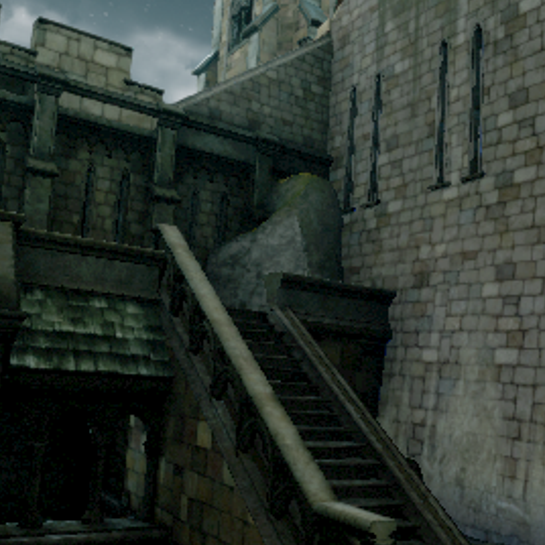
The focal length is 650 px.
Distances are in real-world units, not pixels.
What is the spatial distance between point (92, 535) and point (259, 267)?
7.96 meters

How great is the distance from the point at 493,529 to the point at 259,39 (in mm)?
18031

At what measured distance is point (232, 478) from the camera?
8.75 m

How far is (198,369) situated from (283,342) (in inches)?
111

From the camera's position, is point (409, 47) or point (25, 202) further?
point (409, 47)

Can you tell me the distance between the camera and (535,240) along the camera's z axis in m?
12.5

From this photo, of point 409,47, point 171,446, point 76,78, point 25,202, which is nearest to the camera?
point 171,446

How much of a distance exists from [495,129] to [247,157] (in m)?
6.18

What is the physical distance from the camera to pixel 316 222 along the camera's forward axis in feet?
53.5

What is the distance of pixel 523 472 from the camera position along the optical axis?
11404 mm

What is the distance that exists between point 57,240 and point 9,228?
888 mm

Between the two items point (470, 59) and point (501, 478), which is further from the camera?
point (470, 59)

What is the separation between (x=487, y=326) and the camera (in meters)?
12.9

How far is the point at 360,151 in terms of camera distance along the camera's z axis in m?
17.5

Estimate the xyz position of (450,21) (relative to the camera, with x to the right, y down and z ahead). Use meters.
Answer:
(4.11, -5.83, 15.45)

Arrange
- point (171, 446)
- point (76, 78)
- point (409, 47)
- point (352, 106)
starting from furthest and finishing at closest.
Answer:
point (352, 106)
point (409, 47)
point (76, 78)
point (171, 446)

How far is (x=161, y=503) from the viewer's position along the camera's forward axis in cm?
1045

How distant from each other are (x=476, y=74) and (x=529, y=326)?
19.5 ft

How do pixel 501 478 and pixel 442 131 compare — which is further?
pixel 442 131

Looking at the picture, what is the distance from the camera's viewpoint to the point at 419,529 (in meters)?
9.29

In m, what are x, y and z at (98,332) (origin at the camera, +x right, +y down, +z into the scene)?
(-2.90, 1.00, 10.64)

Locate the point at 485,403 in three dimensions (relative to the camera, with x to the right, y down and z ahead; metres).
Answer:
(3.98, 2.48, 12.42)

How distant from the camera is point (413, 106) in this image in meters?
16.1
